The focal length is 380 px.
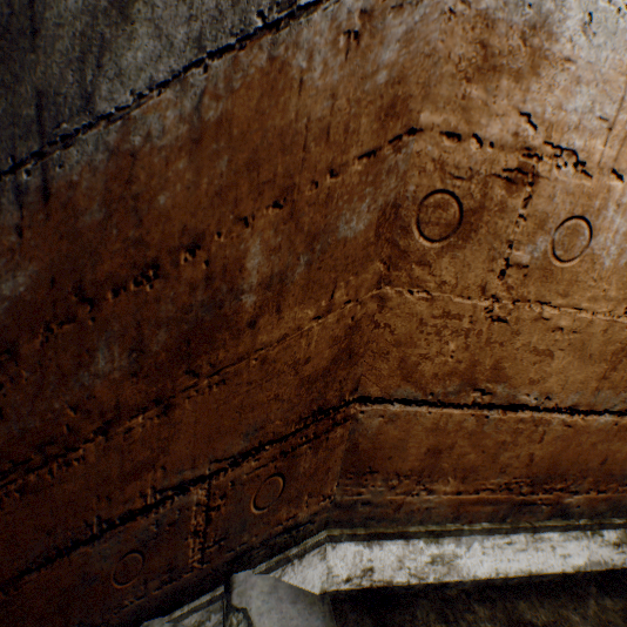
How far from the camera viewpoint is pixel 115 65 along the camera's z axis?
0.68m

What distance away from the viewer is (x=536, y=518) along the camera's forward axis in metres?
1.29

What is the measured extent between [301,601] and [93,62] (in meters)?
1.35

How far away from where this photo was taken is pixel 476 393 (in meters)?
1.07

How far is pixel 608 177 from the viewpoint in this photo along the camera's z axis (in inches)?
37.4

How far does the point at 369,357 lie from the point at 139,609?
102 centimetres

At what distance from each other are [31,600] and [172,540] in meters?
0.41

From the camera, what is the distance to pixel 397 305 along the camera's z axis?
3.06 ft

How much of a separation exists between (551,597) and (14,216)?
1.82 m

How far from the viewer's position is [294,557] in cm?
108

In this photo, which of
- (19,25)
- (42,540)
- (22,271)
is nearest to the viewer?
(19,25)

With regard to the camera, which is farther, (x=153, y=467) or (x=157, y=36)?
(x=153, y=467)

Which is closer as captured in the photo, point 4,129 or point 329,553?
point 4,129

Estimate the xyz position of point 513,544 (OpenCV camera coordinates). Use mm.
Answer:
(683, 792, 1247)

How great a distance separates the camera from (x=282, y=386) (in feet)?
3.05

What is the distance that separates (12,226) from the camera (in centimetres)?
71

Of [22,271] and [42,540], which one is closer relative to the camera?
[22,271]

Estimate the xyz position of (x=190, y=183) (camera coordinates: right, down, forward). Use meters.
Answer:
(-0.24, -0.25, 0.76)

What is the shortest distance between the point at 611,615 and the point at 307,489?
1092 mm

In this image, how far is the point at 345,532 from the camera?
1.10 meters

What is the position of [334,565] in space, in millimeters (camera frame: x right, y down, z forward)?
(61, 758, 1078)

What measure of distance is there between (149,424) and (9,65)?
73cm

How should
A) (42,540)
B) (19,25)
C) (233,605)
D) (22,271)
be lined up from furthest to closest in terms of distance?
(233,605), (42,540), (22,271), (19,25)
